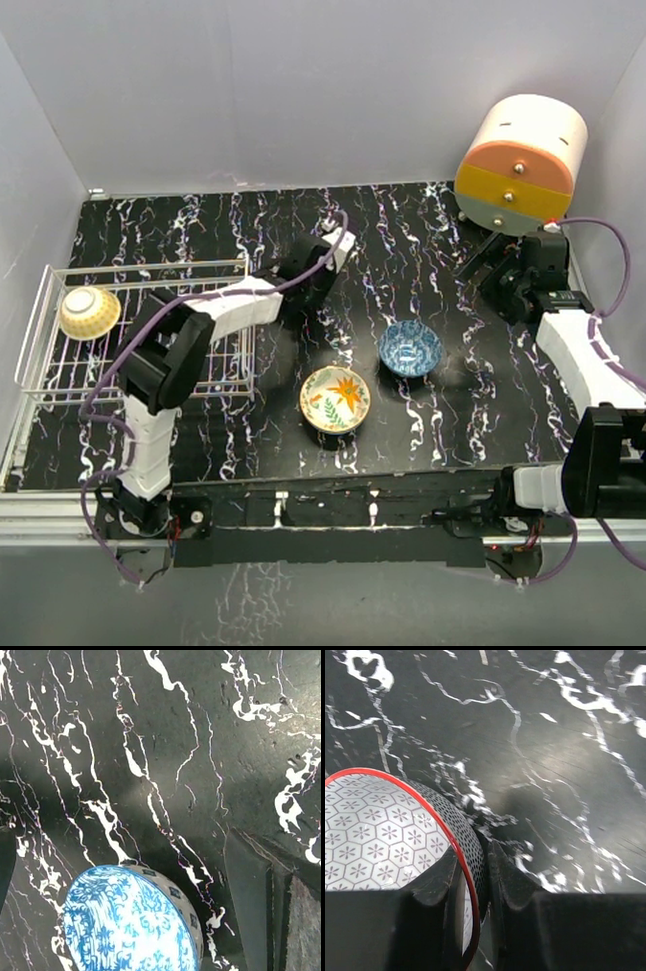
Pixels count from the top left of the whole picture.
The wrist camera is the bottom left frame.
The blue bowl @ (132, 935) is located 7.9 in from the end effector's fingertips.
